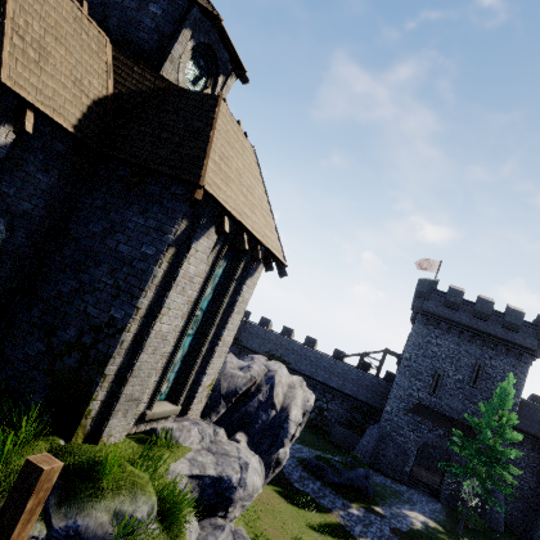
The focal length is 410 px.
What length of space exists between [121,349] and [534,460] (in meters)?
39.7

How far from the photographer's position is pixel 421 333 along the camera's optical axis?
3733 cm

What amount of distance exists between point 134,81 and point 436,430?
35.5 metres

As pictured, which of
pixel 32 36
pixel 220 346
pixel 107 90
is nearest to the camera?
pixel 32 36

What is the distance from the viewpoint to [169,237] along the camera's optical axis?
361 inches

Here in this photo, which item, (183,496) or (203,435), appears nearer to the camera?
(183,496)

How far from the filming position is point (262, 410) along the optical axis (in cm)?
1537

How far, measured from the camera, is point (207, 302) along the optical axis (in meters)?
12.2

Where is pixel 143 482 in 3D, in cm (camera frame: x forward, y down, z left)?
(814, 397, 235)

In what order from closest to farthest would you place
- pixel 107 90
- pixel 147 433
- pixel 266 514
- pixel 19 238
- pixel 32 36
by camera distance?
pixel 32 36, pixel 19 238, pixel 107 90, pixel 147 433, pixel 266 514

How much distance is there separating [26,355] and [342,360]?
39749 millimetres

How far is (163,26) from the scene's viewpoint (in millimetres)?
12182

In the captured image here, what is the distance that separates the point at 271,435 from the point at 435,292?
88.9 ft

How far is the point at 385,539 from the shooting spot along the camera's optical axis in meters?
21.7

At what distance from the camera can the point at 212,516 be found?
1065 centimetres

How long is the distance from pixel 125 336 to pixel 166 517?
3.57 m

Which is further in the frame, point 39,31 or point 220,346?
point 220,346

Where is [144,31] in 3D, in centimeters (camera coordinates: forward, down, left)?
(1198, -706, 368)

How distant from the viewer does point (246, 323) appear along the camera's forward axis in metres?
45.7

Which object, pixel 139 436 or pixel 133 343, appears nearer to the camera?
pixel 133 343

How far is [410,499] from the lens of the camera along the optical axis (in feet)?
100

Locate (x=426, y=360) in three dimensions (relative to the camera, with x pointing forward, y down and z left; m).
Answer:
(36.70, 8.08, -14.10)

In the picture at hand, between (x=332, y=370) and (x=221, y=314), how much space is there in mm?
31242
